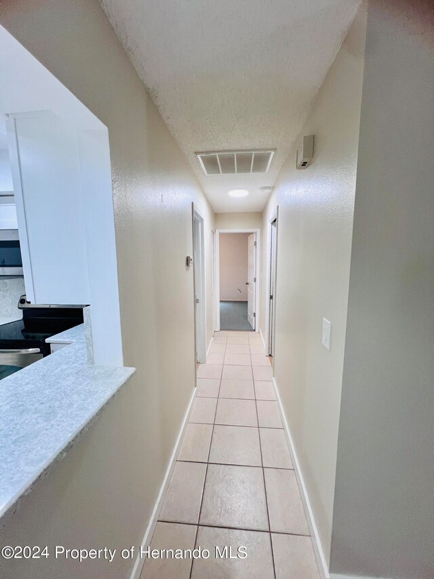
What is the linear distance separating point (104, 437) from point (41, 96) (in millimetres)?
1193

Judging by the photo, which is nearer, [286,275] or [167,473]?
[167,473]

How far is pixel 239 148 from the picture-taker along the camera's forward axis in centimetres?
197

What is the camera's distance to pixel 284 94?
132cm

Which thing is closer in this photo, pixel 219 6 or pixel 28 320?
pixel 219 6

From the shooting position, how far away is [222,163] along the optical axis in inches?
89.8

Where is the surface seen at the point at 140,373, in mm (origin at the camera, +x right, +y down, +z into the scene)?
(-396, 433, 1165)

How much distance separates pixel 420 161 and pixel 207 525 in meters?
2.05

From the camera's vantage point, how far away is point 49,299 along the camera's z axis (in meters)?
0.95

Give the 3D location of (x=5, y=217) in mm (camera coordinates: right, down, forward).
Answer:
(-1591, -540, 1700)

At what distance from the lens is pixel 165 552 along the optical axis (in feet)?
3.93

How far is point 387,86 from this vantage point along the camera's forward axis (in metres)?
0.81

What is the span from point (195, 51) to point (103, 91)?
50 centimetres

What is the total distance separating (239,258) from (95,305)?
6.93 meters

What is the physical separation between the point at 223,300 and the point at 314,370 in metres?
6.68

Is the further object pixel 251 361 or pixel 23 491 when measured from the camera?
pixel 251 361

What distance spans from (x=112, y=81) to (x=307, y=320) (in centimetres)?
154

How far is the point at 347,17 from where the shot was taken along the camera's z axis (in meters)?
0.87

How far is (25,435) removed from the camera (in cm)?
65

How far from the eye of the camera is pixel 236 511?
4.53 ft

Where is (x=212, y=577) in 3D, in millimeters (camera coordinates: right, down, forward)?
(-21, 1403, 1103)

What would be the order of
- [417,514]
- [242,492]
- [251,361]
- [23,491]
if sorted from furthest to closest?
[251,361] > [242,492] > [417,514] > [23,491]

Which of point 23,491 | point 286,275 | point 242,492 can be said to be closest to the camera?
point 23,491
